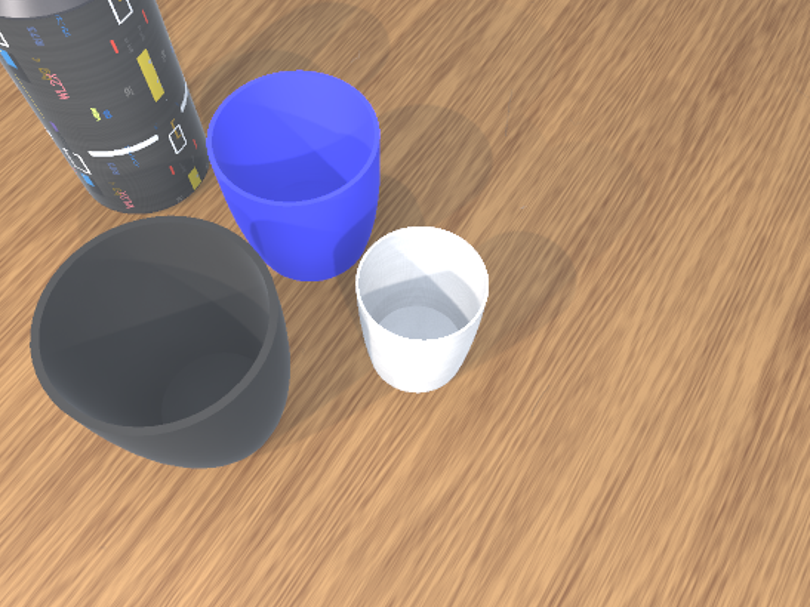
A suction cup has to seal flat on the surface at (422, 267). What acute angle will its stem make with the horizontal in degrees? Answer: 3
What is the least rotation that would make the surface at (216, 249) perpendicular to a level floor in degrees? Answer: 1
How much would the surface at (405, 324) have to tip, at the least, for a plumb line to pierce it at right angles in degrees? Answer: 0
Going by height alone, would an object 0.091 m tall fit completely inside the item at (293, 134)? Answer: No
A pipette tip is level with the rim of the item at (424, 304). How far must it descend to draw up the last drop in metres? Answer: 0.060
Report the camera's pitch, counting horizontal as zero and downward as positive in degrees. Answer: 62
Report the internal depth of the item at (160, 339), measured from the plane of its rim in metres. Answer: 0.086
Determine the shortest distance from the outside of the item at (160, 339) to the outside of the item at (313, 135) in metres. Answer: 0.024
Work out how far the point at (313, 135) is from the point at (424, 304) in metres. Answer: 0.096
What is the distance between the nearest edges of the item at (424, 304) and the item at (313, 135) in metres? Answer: 0.022
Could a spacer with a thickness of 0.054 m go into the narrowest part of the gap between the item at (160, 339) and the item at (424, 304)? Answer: No
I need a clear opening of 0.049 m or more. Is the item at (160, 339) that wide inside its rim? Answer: Yes
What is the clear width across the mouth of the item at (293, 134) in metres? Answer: 0.066
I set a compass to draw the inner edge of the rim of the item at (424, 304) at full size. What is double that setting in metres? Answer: 0.048
